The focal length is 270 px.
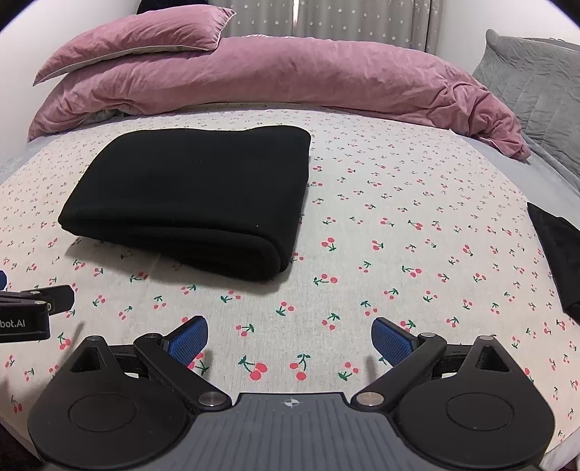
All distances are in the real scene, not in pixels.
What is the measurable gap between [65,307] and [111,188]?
11.6cm

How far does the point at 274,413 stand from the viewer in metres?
0.052

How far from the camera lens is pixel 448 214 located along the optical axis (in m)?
0.288

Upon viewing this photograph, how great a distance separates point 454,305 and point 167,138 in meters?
0.337

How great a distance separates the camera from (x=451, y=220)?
27.9 cm

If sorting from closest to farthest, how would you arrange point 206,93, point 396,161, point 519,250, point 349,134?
point 519,250 → point 396,161 → point 349,134 → point 206,93

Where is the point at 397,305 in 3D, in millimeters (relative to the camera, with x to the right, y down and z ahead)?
(78, 37, 189)

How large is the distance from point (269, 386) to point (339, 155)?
1.110 feet

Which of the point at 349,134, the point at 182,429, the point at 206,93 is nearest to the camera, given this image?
the point at 182,429

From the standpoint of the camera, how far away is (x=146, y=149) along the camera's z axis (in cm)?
24.5

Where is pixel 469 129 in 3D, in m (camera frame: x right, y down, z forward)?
(0.550, -0.392, 0.639)

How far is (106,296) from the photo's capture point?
179mm

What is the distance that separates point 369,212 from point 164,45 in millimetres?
692

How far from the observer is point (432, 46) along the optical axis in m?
1.588

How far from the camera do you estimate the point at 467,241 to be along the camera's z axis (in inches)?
9.95

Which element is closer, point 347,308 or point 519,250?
point 347,308

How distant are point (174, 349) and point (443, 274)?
21.8cm

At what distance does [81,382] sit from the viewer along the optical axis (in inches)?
1.96

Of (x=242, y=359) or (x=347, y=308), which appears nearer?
(x=242, y=359)

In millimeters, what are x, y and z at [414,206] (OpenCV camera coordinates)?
(143, -58, 293)

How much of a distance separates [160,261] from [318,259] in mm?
134

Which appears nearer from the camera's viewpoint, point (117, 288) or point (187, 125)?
point (117, 288)

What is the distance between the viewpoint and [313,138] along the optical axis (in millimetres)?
434
